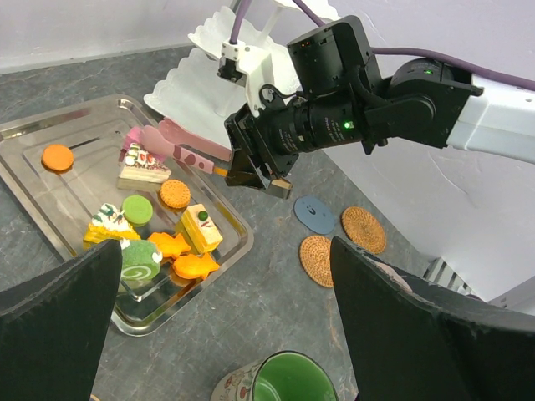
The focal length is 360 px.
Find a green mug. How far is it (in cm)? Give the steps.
Pixel: (286, 378)
Endpoints: (226, 375), (327, 375)
Apparent size = 327 − 226 = 101 px
Actual size ≈ 11.3 cm
Depth = focal length × actual size ÷ apparent size = 360 × 11.3 ÷ 101 = 40.3 cm
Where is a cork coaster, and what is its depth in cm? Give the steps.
Pixel: (364, 231)
Endpoints: (345, 210), (384, 249)
Apparent size = √((384 − 345)² + (249 − 210)²) = 55 px
Actual size ≈ 10.8 cm
Depth = focal length × actual size ÷ apparent size = 360 × 10.8 ÷ 55 = 70.7 cm
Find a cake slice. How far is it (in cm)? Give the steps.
Pixel: (143, 169)
Endpoints: (124, 159), (171, 172)
Apparent size = √((171 − 124)² + (172 − 159)²) = 49 px
Actual size ≈ 7.2 cm
Depth = focal length × actual size ÷ apparent size = 360 × 7.2 ÷ 49 = 52.9 cm
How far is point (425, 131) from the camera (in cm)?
32.3
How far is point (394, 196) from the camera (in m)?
0.79
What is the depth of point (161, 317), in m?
0.44
